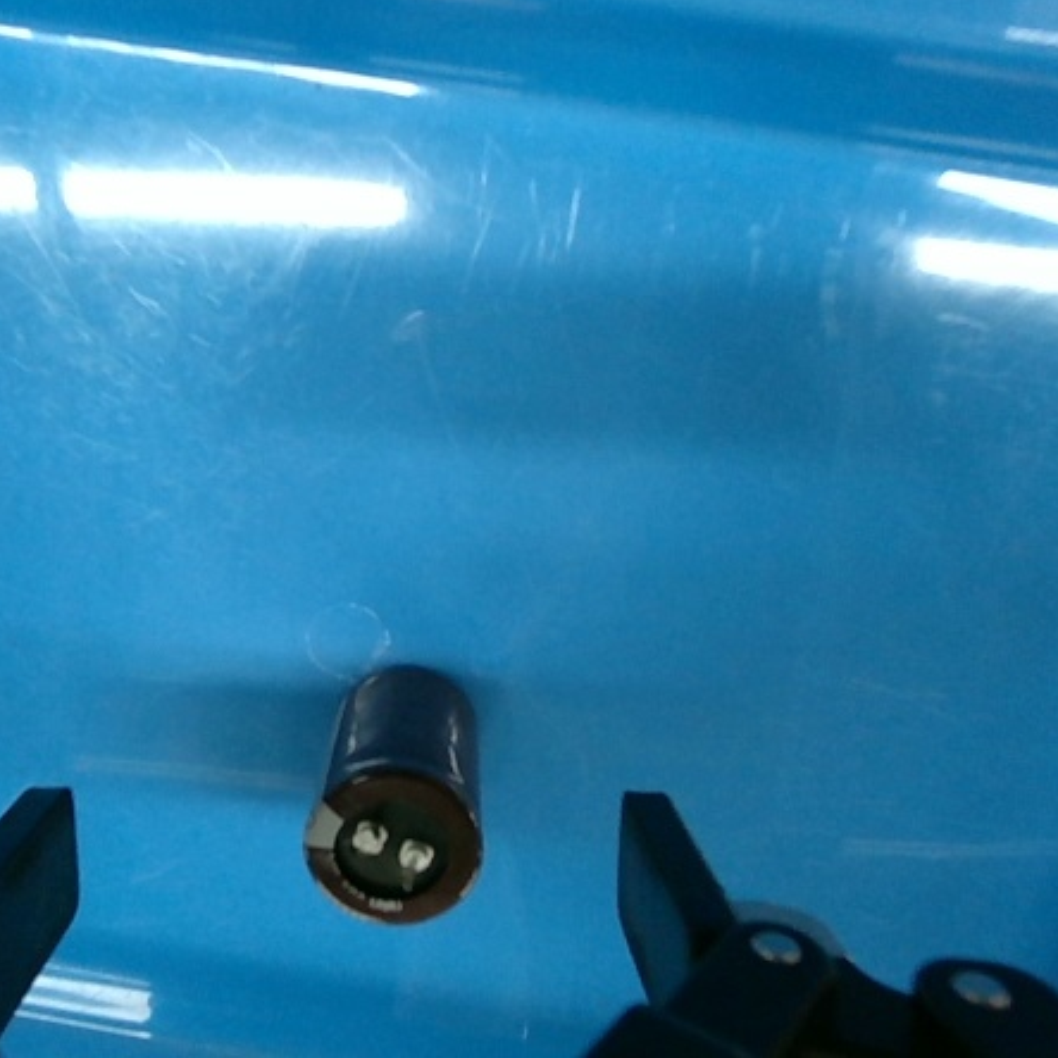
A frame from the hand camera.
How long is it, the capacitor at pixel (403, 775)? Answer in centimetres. ~4.8 cm
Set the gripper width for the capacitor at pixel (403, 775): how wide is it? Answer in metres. ~0.026 m
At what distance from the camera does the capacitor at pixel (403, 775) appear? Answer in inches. ~6.1 in
